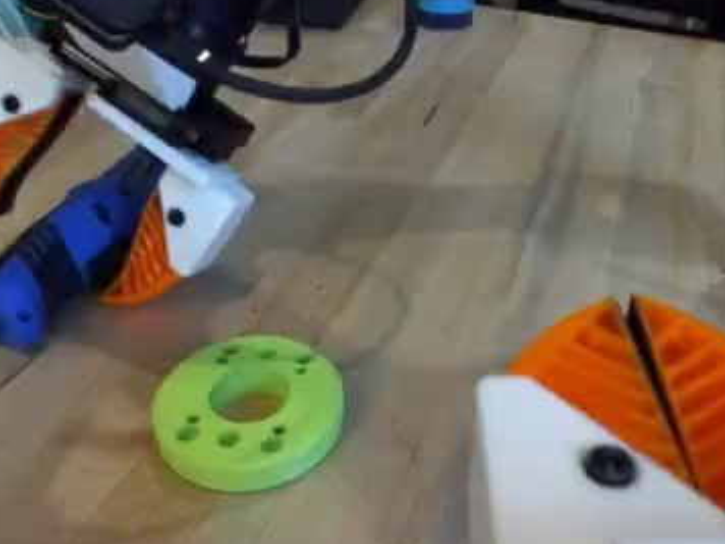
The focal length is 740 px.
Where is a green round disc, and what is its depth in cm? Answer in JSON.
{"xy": [249, 398], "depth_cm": 37.4}
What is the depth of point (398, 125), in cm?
64.8
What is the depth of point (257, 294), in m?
0.448
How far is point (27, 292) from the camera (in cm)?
37.6
